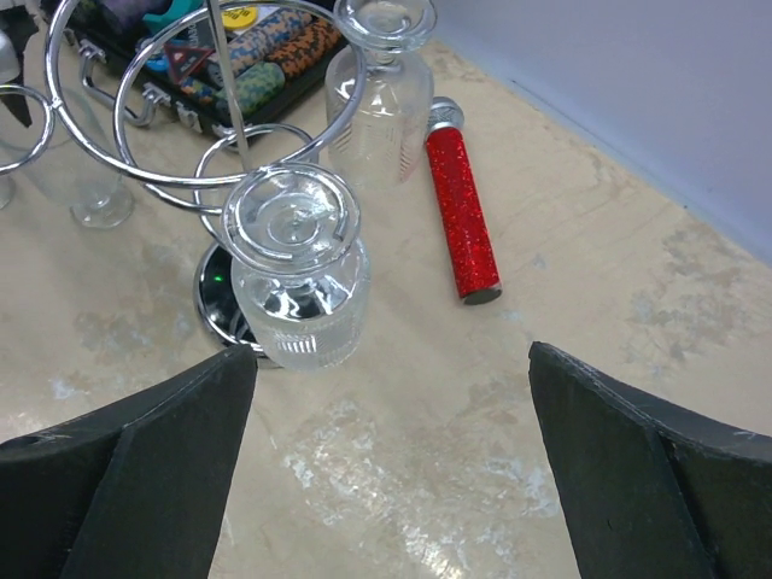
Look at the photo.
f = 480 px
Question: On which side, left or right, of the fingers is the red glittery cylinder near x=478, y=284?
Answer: Right.

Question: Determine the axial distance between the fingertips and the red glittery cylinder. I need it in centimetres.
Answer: 19.5 centimeters.

